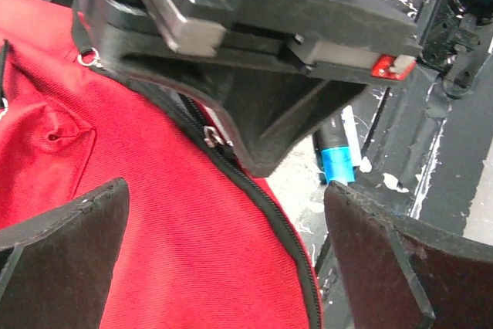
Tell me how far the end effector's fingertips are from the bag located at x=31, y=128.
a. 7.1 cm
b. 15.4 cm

b.

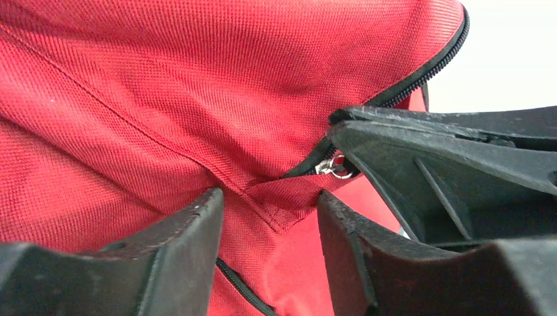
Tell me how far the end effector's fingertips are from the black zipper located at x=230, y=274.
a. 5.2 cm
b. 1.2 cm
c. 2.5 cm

a.

